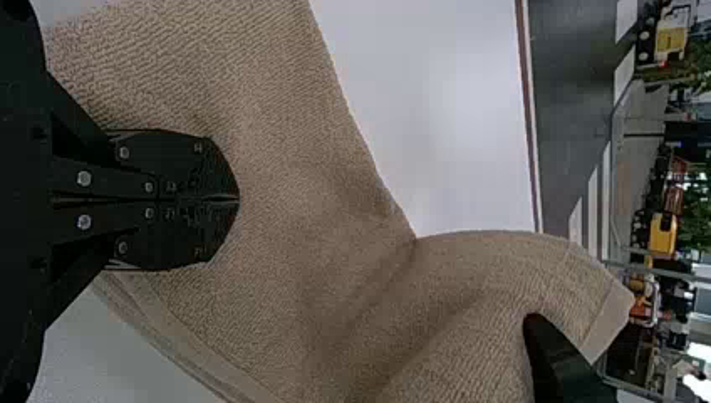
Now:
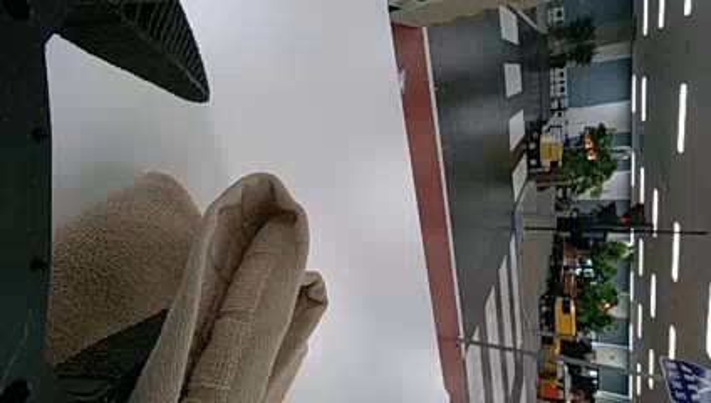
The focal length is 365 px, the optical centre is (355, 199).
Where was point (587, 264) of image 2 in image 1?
[700, 178]
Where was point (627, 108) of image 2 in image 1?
out of view
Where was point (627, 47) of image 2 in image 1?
out of view
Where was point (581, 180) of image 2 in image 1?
[707, 75]
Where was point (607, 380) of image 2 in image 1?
[705, 302]
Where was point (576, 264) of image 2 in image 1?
[684, 178]
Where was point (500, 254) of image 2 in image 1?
[591, 165]
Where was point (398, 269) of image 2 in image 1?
[496, 119]
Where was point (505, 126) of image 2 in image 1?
[612, 11]
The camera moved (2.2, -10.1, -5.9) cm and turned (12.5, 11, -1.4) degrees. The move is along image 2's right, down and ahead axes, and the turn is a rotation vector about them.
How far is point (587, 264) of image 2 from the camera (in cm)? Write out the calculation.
Same point in image 1: (700, 178)
Lens distortion: small
Corrected for the turn = (700, 178) rotated by (-12.5, -11, 1.4) degrees = (589, 262)
Parallax in x = 589 - 587 = 2 px, too small to triangulate
Depth by eye ~ 1069.0 cm
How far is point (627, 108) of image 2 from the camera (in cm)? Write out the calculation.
Same point in image 1: out of view, so can't triangulate
Depth by eye ~ 1125.0 cm
